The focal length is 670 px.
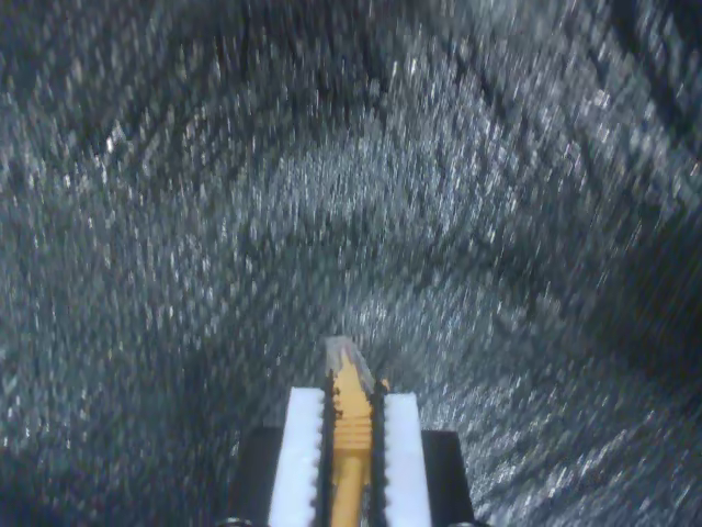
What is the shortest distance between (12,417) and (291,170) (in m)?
0.218

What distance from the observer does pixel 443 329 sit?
0.399m

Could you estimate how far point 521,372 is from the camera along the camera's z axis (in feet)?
1.300

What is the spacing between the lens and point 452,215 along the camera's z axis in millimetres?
406

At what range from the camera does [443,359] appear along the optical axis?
397 millimetres

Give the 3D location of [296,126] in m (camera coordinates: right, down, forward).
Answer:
(-0.038, -0.083, 0.411)

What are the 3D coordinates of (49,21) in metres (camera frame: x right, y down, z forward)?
(-0.192, -0.149, 0.418)

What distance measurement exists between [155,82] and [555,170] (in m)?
0.251

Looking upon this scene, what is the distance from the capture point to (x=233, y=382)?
0.393m

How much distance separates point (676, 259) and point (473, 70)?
16.8 centimetres

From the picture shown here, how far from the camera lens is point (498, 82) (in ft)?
1.362

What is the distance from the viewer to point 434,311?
0.400 meters

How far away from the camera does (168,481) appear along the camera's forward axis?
1.274ft

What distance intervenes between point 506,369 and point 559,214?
9.9 cm

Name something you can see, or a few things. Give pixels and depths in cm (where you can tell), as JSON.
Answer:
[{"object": "yellow-orange cable", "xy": [350, 439]}, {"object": "black mat", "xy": [329, 197], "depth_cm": 40.6}]
